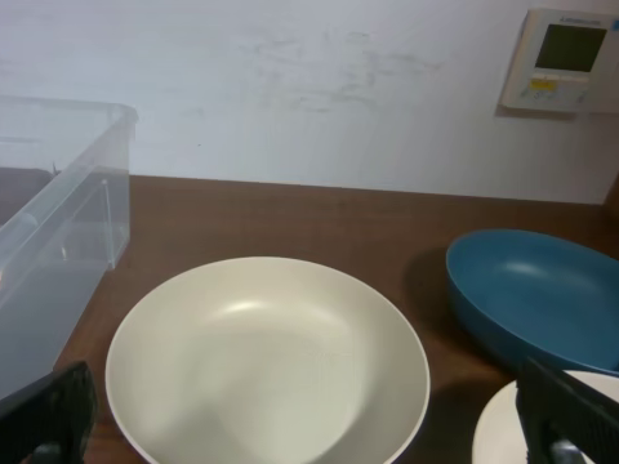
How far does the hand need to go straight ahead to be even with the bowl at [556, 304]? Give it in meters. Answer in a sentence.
Only counting the approach direction, the bowl at [556, 304] is forward of the fingertip plane by 0.281 m.
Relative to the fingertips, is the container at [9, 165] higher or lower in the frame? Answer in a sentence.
The container at [9, 165] is higher in the frame.
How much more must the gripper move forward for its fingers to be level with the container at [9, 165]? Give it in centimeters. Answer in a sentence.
Measured along the approach axis, the fingertips are short of the container at [9, 165] by 33.1 cm.
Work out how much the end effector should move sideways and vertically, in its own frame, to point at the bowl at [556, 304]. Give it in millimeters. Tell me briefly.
Go 261 mm to the right and 171 mm down.
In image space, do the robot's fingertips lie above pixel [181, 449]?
Yes.
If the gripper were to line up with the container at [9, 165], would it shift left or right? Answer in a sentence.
With the gripper as reference, the container at [9, 165] sits to the left.
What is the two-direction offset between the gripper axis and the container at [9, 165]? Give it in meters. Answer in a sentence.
Move the gripper 0.290 m to the left and 0.042 m down.
